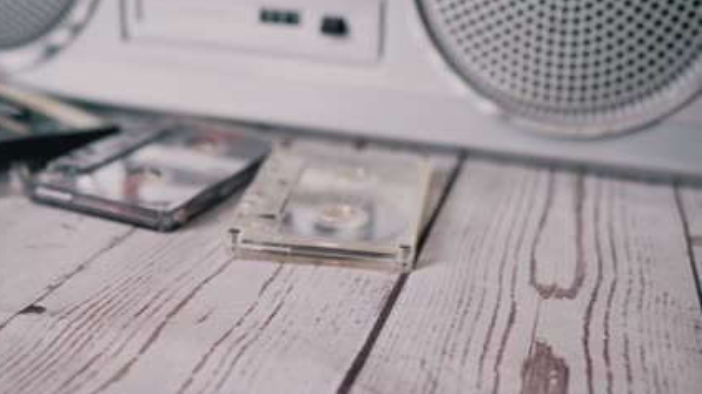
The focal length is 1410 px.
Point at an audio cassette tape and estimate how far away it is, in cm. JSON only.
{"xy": [151, 174], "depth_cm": 54.2}
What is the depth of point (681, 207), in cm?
55.2
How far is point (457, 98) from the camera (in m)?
0.571
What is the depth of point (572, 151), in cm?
56.8
